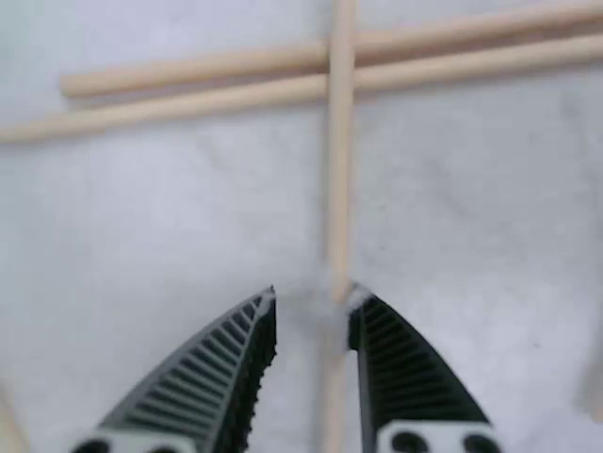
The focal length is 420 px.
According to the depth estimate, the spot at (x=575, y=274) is 12 centimetres from the camera.
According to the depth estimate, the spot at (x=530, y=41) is 10 centimetres from the camera.
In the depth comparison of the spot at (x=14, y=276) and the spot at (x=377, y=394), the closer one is the spot at (x=377, y=394).
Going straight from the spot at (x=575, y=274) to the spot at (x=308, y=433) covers 9 centimetres.
